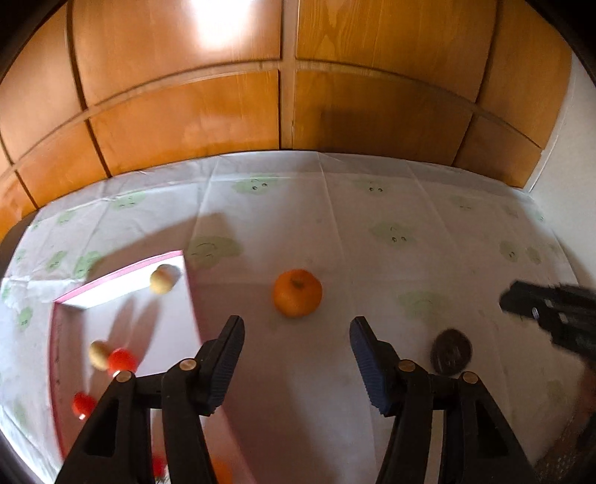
**From where this photo was taken, how far away is the orange at [297, 292]?**
~6.6 inches.

**What's the distance between the point at [396, 156] and the orange at [297, 292]?**
~14.8 inches.

**Is the cloud-print tablecloth at [335, 223] less than 4.9 inches out from the lens? Answer yes or no.**
No.

**What's the z-distance of the point at [223, 312] from the camera?**
~7.4 inches.

**what depth is the pink tray at [123, 273] at**
~6.8 inches.

